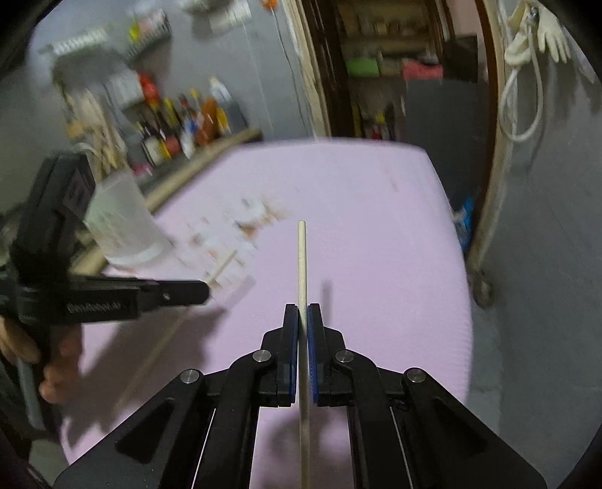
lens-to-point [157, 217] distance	38 cm
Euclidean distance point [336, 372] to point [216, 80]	94 cm
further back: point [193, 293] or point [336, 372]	Point [193, 293]
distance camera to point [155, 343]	17 cm
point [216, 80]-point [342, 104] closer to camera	Point [216, 80]
